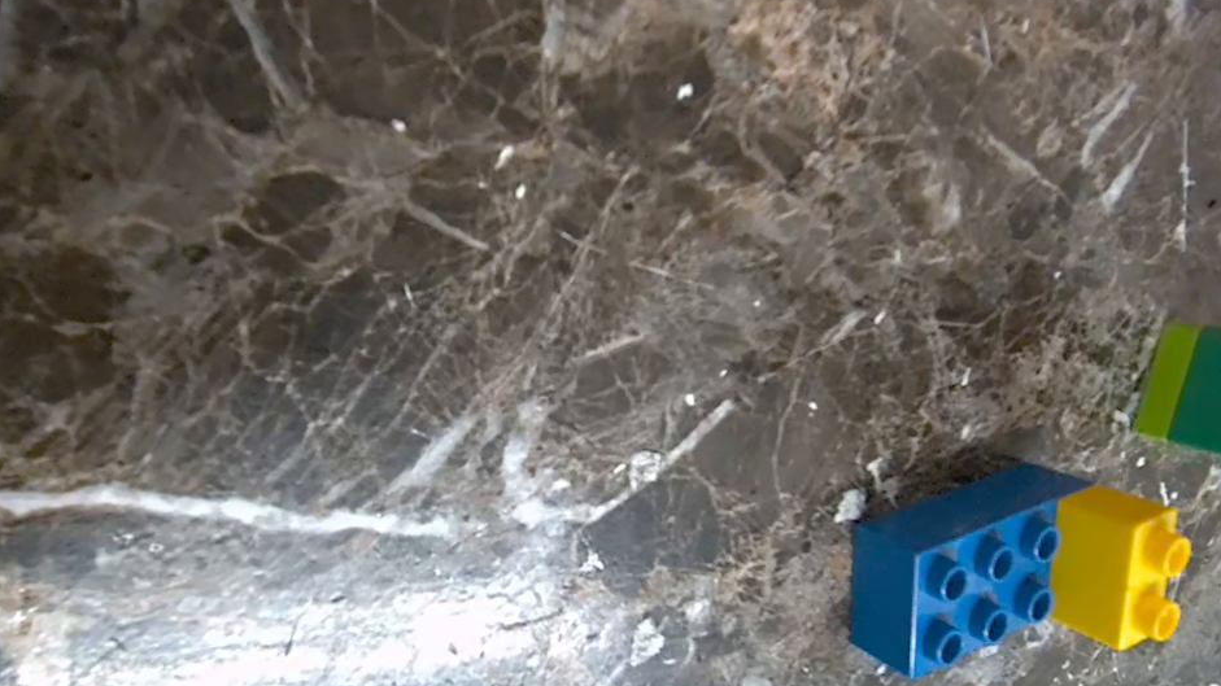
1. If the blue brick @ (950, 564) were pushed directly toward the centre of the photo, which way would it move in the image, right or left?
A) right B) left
B
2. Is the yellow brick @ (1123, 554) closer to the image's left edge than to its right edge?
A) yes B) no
B
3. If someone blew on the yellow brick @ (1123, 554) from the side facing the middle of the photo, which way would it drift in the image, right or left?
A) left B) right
B
